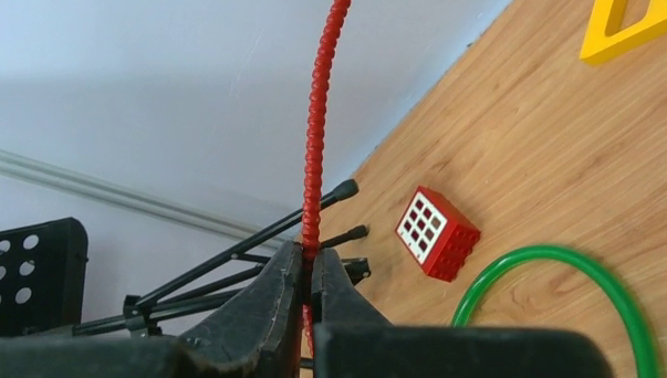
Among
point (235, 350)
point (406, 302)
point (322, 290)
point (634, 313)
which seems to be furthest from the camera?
point (406, 302)

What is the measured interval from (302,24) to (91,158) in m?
0.468

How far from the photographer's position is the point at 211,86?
2.282 ft

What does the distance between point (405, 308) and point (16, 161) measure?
2.346ft

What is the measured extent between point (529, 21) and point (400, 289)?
333 millimetres

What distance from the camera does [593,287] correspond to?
349 mm

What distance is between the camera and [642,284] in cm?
31.8

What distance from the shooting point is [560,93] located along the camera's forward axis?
439 millimetres

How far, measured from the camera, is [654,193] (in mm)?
331

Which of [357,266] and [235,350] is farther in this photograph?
[357,266]

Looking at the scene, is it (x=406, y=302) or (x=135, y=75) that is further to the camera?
(x=135, y=75)

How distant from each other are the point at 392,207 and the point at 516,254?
0.837 ft

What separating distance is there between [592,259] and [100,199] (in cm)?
81.5

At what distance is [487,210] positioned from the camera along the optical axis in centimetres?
47.9

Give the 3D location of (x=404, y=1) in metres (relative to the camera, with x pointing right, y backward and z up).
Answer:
(0.086, -0.583, 0.229)

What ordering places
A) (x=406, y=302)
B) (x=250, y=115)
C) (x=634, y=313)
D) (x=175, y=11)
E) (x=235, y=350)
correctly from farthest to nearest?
(x=250, y=115)
(x=175, y=11)
(x=406, y=302)
(x=634, y=313)
(x=235, y=350)

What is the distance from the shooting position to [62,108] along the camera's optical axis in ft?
2.417

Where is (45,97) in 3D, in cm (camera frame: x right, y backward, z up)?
(-44.0, -71.8, 13.9)

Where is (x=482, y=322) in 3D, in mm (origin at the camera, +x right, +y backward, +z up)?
(137, -435, -123)

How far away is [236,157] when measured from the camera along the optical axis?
817mm

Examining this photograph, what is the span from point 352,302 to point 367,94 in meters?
0.628

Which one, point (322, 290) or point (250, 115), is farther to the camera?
point (250, 115)

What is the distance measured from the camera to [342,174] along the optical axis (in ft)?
2.763
